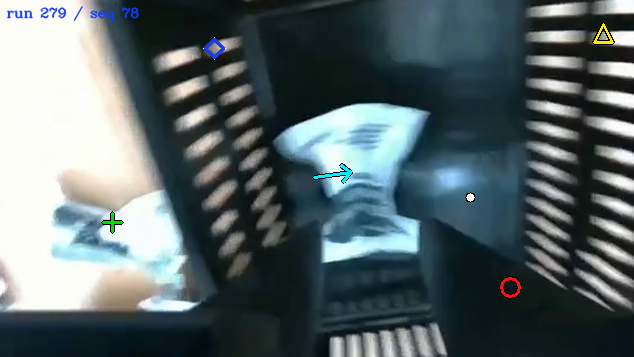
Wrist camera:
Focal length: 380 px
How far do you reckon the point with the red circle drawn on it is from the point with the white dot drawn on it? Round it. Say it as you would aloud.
Eight centimetres
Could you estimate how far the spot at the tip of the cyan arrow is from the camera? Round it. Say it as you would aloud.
Thirteen centimetres
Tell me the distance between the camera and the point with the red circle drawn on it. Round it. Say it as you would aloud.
Six centimetres
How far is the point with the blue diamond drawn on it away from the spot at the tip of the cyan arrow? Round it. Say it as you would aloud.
Six centimetres
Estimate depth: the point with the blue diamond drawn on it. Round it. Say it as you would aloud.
Ten centimetres
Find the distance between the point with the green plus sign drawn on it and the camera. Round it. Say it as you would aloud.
Fifteen centimetres
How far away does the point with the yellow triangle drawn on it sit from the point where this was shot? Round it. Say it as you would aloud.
Nine centimetres
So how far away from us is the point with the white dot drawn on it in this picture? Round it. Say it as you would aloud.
Fourteen centimetres
